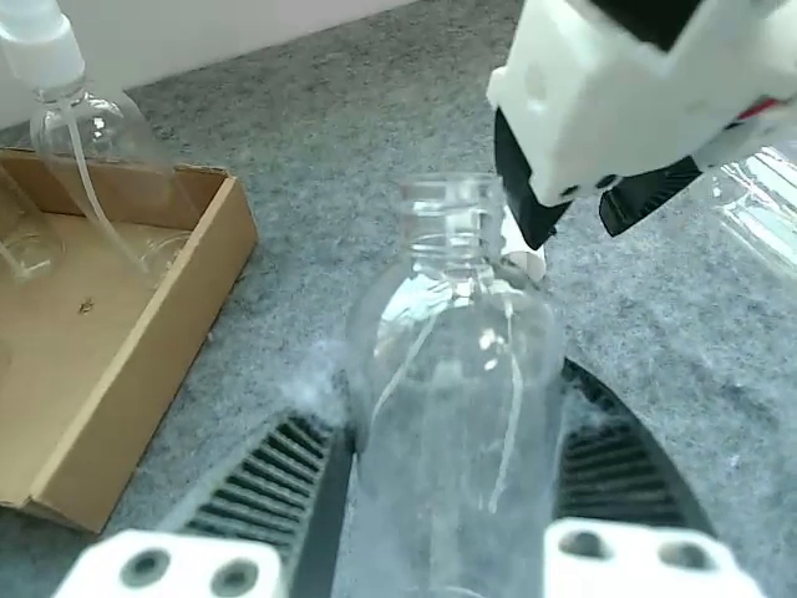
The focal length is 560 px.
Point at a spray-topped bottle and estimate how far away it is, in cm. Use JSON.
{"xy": [84, 130], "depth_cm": 20.4}
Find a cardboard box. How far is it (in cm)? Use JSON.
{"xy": [122, 380], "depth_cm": 19.9}
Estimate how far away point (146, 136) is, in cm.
22.1
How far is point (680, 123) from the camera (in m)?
0.123
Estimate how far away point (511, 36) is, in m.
0.380
